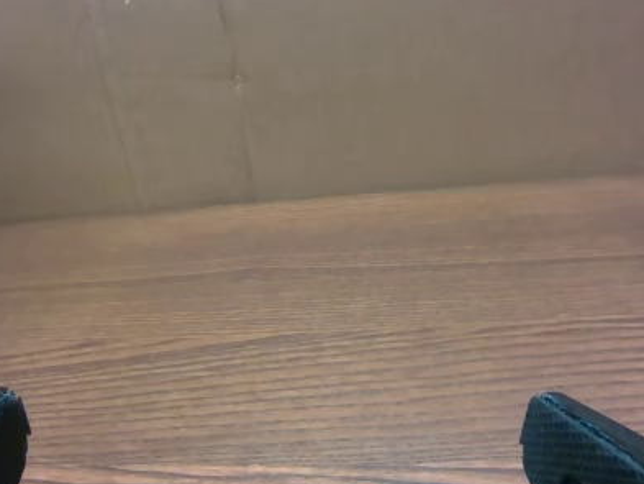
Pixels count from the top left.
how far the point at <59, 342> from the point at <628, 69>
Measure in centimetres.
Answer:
62.9
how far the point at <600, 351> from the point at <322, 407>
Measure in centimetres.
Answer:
19.0
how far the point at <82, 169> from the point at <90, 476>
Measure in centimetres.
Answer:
42.3
